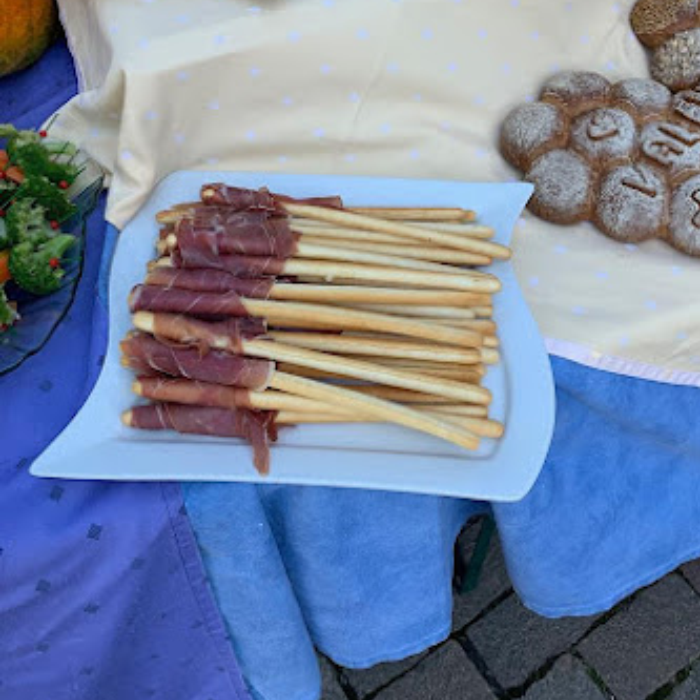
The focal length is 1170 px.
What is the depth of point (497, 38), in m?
1.05
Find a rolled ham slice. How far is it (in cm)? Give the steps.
Pixel: (211, 425)
Endpoints: (129, 410), (274, 436)
Size in the image = √((274 - 129)² + (436 - 410)²) = 147 px
Actual size ≈ 9.8 cm
Distance from the camera = focal length · actual size / size in the image = 1170 · 9.8 / 147 = 78.0 cm
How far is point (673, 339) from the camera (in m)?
0.94
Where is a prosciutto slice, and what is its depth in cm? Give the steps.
Pixel: (194, 362)
Endpoints: (120, 350), (270, 377)
Size in the image = √((270 - 120)² + (377 - 350)²) = 152 px
Actual size ≈ 10.1 cm
Distance from the camera = focal length · actual size / size in the image = 1170 · 10.1 / 152 = 77.7 cm
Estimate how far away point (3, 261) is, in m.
0.86
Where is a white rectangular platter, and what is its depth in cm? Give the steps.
Pixel: (326, 444)
Endpoints: (91, 394), (545, 360)
Size in the image = √((545 - 91)² + (394 - 360)²) = 455 px
Actual size ≈ 30.1 cm
Distance from the camera = focal length · actual size / size in the image = 1170 · 30.1 / 455 = 77.4 cm
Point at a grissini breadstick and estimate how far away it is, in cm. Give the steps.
Pixel: (284, 398)
Endpoints: (133, 389), (482, 410)
Size in the image = √((482 - 133)² + (410 - 389)²) = 350 px
Actual size ≈ 23.2 cm
Distance from the camera = focal length · actual size / size in the image = 1170 · 23.2 / 350 = 77.6 cm
